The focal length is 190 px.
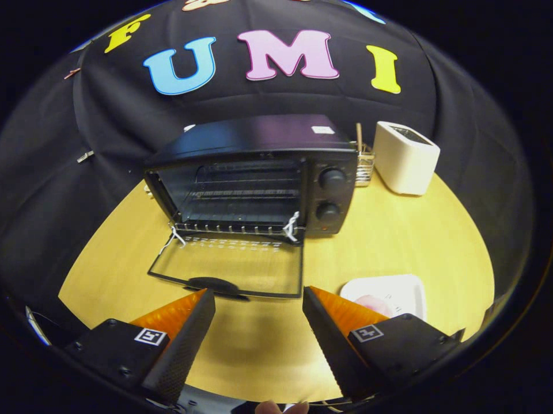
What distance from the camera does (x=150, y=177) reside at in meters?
0.257

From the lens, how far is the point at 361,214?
0.367 m

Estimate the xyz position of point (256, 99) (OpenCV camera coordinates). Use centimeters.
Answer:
(-6.4, -46.7, 59.8)

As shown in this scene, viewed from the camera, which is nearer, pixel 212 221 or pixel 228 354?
pixel 228 354

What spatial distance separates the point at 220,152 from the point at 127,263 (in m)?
0.363

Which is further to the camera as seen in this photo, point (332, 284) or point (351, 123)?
point (351, 123)

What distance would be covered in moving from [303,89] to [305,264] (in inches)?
26.53

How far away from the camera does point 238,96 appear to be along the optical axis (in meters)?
0.587

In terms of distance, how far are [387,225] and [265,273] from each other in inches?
10.44

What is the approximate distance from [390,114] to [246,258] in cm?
85.2

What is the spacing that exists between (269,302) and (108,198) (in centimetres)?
97.4

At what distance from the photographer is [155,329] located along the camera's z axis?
0.066 m

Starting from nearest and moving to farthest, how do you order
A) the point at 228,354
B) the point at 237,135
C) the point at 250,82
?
1. the point at 228,354
2. the point at 237,135
3. the point at 250,82

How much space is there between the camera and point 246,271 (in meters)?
0.289

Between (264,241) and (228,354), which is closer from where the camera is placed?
(228,354)

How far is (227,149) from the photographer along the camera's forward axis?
0.229 metres

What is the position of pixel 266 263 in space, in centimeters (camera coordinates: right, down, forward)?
(-1.5, 10.5, 29.7)

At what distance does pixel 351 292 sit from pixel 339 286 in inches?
0.94

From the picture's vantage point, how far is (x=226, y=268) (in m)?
0.296

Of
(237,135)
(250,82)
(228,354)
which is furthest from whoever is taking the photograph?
(250,82)

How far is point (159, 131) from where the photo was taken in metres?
0.647

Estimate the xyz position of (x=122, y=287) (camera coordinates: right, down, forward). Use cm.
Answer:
(-32.0, 19.4, 26.1)

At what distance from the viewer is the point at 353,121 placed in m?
0.654
